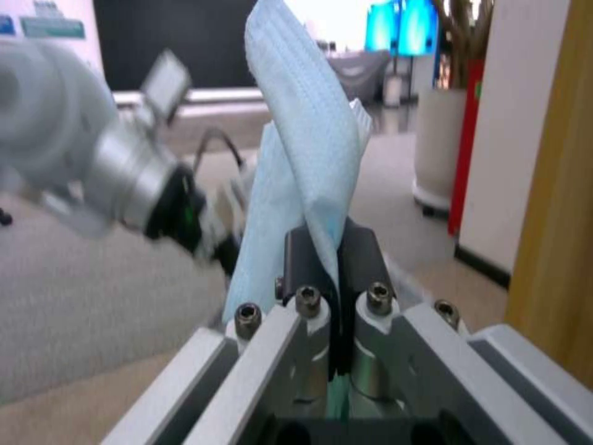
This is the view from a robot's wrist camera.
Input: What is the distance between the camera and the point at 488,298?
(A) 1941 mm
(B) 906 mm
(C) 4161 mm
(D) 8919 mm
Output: B
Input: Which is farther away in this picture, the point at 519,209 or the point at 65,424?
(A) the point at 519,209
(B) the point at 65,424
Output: A
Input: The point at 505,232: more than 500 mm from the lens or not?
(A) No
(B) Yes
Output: B
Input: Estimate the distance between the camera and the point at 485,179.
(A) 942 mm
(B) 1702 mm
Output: A
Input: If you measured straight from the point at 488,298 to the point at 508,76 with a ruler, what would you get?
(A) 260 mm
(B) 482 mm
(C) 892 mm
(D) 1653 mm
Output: B
